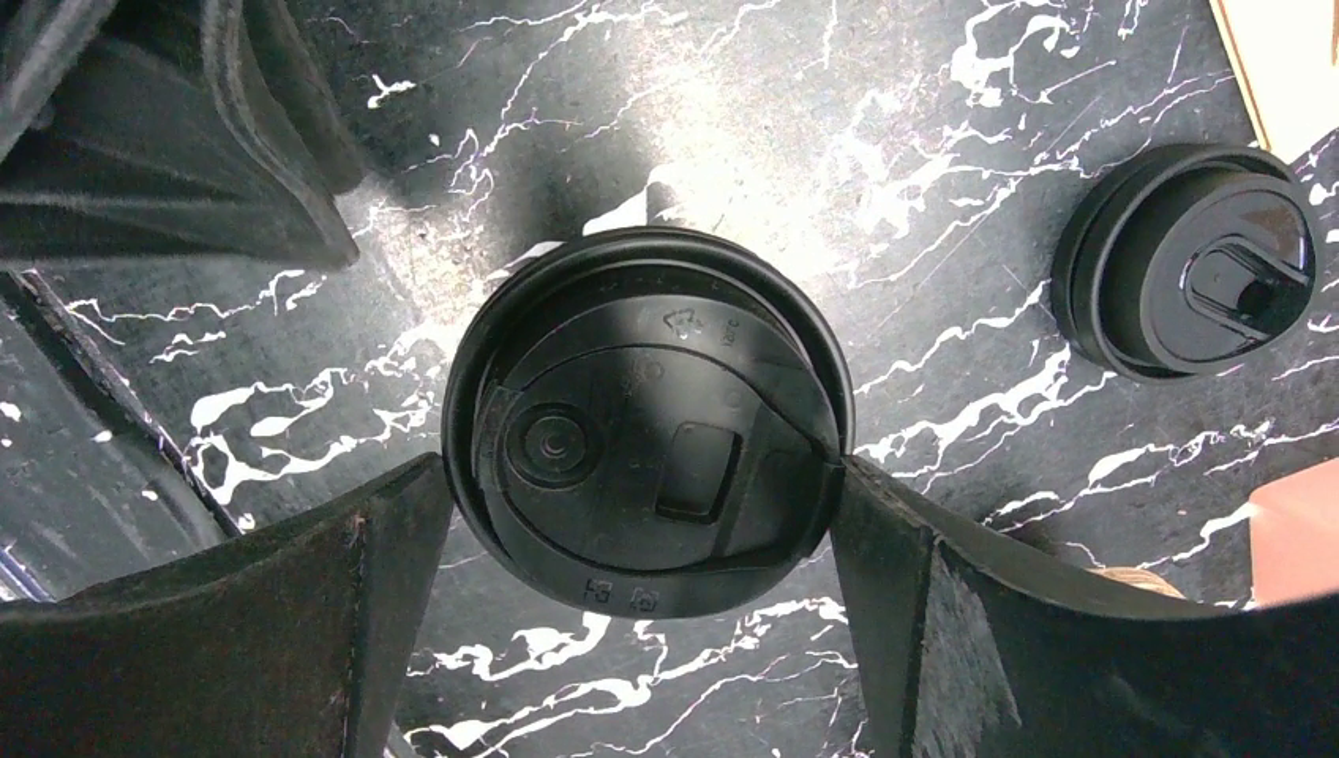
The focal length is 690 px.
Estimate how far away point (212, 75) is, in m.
0.103
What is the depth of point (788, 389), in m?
0.132
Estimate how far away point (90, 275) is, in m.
0.225
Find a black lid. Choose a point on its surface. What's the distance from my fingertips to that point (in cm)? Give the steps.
Where the fingertips would meet: at (634, 467), depth ≈ 14.9 cm
Black lid: at (648, 414), depth ≈ 13.0 cm
Ahead = object depth - fingertip depth = 13.0 - 14.9 = -1.9 cm
Right of the fingertips ≈ 0.4 cm
Down from the fingertips ≈ -1.2 cm
Distance = √(ahead² + right² + down²) = √((-1.9)² + 0.4² + (-1.2)²) = 2.3 cm
